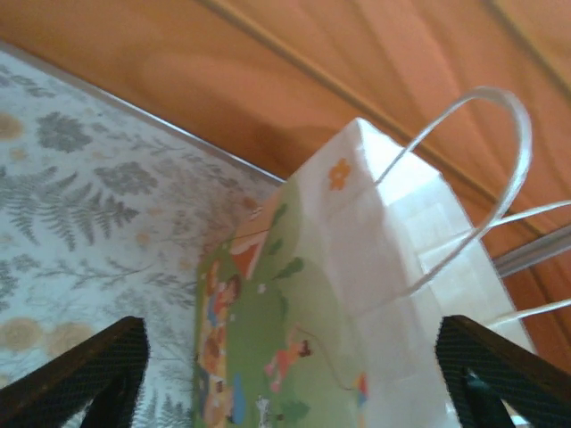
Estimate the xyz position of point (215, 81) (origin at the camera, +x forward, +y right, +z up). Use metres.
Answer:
(0.512, -0.104, 0.194)

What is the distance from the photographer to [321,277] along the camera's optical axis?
0.796 ft

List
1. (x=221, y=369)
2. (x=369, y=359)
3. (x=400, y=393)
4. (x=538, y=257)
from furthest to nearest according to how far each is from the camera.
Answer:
1. (x=538, y=257)
2. (x=221, y=369)
3. (x=369, y=359)
4. (x=400, y=393)

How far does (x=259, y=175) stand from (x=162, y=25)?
257 millimetres

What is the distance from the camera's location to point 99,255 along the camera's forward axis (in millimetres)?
362

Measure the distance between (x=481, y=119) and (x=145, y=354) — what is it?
0.63 metres

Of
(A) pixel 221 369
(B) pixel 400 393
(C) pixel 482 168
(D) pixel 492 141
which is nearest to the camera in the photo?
(B) pixel 400 393

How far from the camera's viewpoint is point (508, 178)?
673 mm

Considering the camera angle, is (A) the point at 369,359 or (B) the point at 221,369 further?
(B) the point at 221,369

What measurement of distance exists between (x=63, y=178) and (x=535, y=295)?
946 mm

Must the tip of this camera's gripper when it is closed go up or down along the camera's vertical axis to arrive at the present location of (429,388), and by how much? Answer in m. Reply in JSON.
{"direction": "down", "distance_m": 0.047}

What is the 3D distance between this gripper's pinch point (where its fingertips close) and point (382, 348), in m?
0.11

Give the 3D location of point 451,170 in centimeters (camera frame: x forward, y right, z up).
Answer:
(65.8, 31.3, 8.0)

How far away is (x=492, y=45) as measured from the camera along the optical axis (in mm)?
479

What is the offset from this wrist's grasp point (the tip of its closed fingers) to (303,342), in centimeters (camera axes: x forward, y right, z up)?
(13.9, 1.0, -5.5)

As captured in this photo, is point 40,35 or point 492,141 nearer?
point 40,35

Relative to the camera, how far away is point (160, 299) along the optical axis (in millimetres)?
376

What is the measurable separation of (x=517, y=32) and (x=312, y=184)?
40.5 cm

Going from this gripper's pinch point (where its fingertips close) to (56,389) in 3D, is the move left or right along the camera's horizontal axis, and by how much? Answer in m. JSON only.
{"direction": "left", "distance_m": 0.042}

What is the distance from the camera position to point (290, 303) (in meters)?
0.26

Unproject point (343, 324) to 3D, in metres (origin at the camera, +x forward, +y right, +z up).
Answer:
(0.212, 0.035, -0.068)

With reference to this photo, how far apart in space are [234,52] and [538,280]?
825mm

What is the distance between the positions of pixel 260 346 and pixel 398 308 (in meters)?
0.13

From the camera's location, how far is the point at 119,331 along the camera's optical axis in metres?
0.08

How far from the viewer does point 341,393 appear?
0.646 feet

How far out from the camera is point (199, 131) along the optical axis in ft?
1.88
